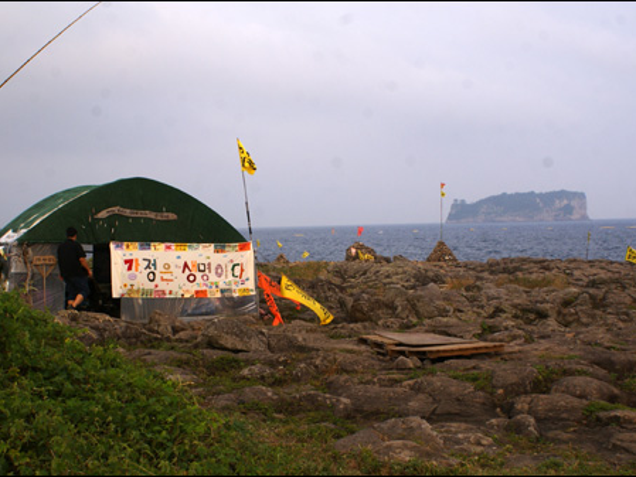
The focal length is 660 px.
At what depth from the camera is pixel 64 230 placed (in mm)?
14597

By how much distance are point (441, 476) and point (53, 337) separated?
3826 millimetres

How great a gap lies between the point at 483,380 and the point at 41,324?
5.92 metres

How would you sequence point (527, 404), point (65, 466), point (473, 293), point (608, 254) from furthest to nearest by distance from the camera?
point (608, 254), point (473, 293), point (527, 404), point (65, 466)

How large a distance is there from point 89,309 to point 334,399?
9.00 metres

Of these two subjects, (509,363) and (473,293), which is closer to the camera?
(509,363)

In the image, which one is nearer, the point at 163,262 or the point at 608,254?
the point at 163,262

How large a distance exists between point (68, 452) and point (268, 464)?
1.60m

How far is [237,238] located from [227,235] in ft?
0.86

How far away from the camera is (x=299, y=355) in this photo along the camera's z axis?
36.7 feet

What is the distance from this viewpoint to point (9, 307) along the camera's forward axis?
19.2 ft

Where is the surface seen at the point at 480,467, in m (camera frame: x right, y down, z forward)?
(1.47, 2.08, 6.03)

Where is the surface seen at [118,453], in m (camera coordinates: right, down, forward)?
(-1.48, 1.60, 4.82)

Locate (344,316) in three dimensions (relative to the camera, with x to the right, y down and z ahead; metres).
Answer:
(0.64, 1.87, 15.83)

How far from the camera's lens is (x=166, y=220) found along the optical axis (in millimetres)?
15963

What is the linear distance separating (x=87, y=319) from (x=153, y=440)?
25.4 feet

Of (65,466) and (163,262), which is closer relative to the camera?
(65,466)

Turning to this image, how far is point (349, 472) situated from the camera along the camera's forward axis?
224 inches

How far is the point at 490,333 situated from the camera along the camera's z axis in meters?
13.0

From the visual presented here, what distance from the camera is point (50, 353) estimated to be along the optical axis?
5.85m

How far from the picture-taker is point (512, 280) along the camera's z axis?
78.1 ft

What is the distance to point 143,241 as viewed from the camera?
1553 cm

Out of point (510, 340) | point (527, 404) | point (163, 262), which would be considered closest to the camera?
point (527, 404)
